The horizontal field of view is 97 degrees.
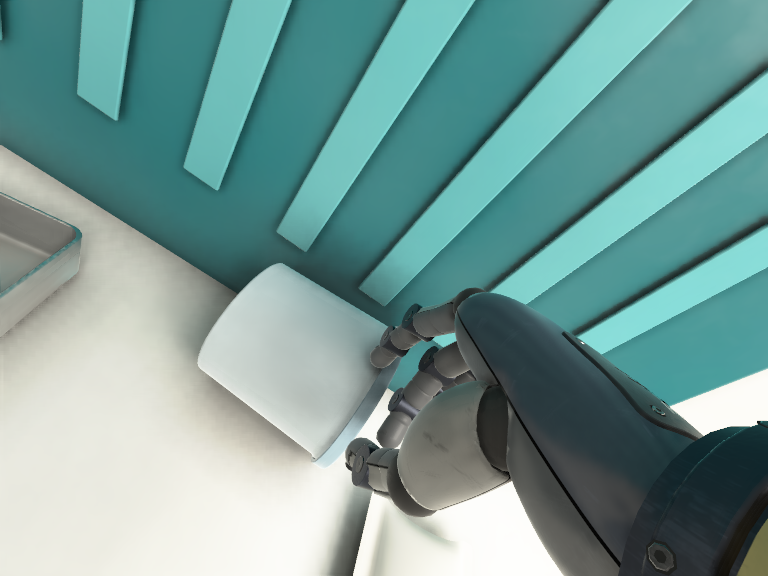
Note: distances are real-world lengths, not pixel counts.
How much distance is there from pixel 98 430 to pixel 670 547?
264mm

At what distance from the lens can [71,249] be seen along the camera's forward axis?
219mm

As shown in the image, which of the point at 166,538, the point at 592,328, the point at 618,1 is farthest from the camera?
the point at 592,328

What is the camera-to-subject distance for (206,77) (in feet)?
0.70

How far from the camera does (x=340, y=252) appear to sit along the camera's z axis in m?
0.27

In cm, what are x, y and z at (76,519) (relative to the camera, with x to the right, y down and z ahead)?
(-15.8, 11.9, 17.5)

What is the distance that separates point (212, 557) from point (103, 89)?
0.30m

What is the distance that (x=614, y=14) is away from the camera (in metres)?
0.16

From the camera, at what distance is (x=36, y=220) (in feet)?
0.73

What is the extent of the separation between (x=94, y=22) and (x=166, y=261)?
6.49 inches

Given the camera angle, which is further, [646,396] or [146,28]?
[146,28]

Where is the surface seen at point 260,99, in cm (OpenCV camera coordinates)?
(-7.8, -11.9, 21.5)

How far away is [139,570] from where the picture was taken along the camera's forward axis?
0.18 meters

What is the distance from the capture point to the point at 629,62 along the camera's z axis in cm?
16.7

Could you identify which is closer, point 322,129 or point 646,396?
point 646,396

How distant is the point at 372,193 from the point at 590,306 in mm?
182

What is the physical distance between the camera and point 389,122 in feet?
0.66

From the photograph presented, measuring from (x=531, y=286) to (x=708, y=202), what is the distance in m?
0.11

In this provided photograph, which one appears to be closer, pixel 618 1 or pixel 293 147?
pixel 618 1

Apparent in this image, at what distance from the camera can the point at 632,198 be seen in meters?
0.20

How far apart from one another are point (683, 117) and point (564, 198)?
66 millimetres

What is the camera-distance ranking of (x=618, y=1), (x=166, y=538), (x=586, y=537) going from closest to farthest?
(x=586, y=537) < (x=618, y=1) < (x=166, y=538)

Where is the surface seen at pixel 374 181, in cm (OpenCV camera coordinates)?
(-0.6, -7.2, 23.1)
